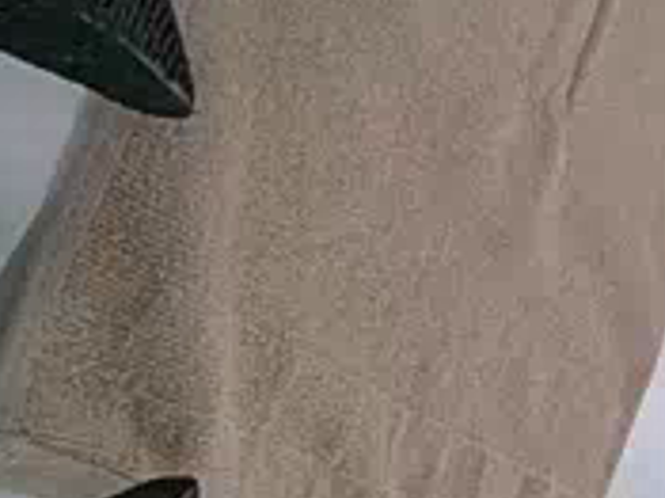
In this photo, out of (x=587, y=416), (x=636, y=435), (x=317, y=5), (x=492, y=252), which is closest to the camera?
(x=317, y=5)

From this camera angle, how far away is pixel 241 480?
0.253 metres

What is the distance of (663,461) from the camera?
0.483 metres

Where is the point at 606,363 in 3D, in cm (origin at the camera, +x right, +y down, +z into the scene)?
(13.8, 5.8, 40.1)

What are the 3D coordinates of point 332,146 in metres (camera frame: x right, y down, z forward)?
(0.001, -0.033, 0.275)

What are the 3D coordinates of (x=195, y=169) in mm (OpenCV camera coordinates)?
(-36, -22, 244)

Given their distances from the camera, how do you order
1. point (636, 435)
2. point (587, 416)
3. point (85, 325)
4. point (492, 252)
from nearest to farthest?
point (85, 325)
point (492, 252)
point (587, 416)
point (636, 435)

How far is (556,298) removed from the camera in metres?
0.365

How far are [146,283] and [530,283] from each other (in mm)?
177

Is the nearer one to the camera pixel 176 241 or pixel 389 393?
pixel 176 241

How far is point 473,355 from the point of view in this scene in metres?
0.328

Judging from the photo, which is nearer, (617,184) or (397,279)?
(397,279)

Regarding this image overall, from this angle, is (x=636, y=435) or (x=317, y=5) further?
(x=636, y=435)

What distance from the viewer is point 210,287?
24.6 centimetres

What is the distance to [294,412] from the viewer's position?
0.877ft

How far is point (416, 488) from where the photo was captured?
309mm

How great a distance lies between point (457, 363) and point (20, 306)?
0.536ft

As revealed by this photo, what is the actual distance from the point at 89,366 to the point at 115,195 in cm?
4.4

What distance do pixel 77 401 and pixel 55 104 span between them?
0.243 feet

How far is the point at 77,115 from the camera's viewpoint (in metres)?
0.230

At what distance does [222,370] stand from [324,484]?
0.059 m

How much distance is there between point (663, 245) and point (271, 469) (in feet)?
0.903

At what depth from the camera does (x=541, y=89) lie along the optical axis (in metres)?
0.344
